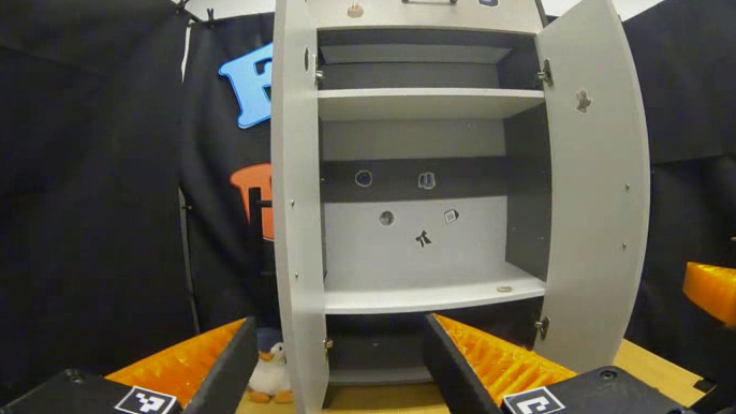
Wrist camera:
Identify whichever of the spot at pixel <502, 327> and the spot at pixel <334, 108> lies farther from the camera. the spot at pixel <502, 327>
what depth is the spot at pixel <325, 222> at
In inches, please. 35.7 inches
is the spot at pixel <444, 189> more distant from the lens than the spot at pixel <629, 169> yes
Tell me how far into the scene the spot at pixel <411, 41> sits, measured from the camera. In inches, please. 27.1 inches
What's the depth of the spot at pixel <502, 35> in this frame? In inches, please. 25.3 inches
